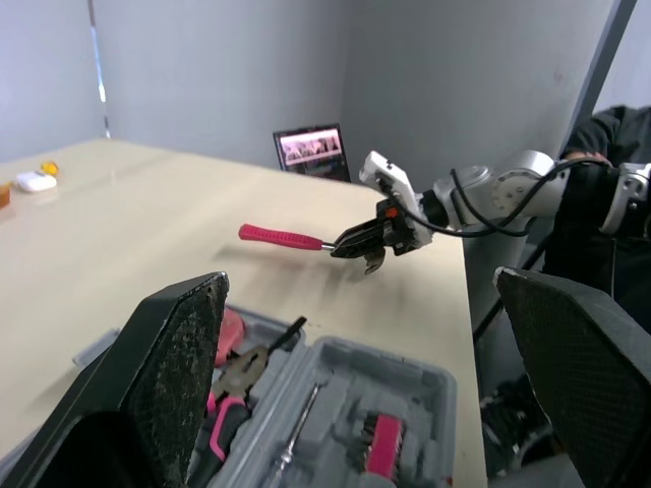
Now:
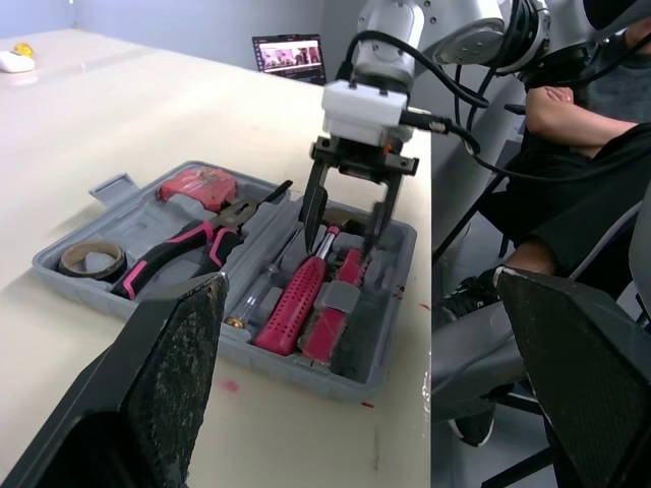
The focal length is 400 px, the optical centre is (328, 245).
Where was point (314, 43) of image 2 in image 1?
[334, 132]
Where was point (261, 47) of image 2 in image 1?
[282, 141]
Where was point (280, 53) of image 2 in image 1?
[300, 145]
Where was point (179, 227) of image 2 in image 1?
hidden
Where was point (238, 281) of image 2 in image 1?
[241, 486]
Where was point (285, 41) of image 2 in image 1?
[305, 132]
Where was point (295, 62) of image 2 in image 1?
[316, 152]
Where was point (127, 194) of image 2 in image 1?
hidden
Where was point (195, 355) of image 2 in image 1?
on the gripper
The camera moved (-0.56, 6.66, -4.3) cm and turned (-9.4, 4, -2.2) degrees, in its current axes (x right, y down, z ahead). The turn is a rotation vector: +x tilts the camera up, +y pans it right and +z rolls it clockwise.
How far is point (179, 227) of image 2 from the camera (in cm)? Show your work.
In image 1: hidden, so can't triangulate
Estimated depth ≈ 32.2 cm
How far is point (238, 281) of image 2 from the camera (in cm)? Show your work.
In image 1: (241, 486)
Lens distortion: small
Without the rotation = (241, 486) rotated by (9.4, -4, 2.2) degrees = (212, 404)
Shift in y = 404 - 281 = 123 px
Pixels from centre = 404 - 245 = 159 px
Depth = (focal length * move down - pixels from centre * move ahead) / shift = (400 * 6.66 - 159 * (-4.3)) / 123 = (2664 - (-683.7)) / 123 = 3347.7 / 123 = 27.2 cm
